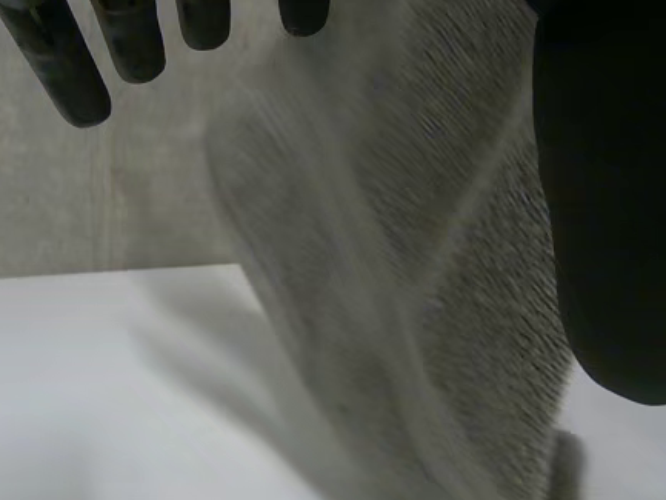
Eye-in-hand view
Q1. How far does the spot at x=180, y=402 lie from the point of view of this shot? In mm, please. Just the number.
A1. 439

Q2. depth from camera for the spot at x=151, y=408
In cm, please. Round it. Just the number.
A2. 43

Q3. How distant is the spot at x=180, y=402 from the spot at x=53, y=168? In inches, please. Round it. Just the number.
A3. 14

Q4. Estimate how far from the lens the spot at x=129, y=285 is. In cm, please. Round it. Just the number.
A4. 67

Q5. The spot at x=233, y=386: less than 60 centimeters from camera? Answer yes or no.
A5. yes

